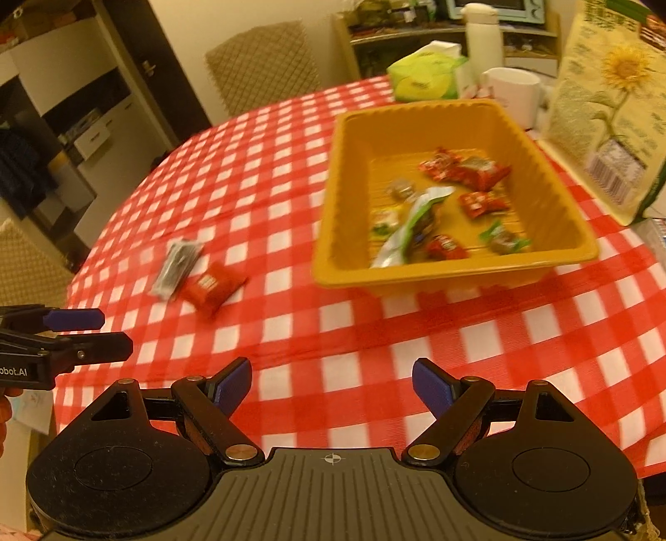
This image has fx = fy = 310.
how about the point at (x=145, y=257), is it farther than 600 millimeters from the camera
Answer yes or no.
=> no
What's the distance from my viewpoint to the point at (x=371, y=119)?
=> 353 millimeters
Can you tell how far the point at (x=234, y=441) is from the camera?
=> 61 millimeters
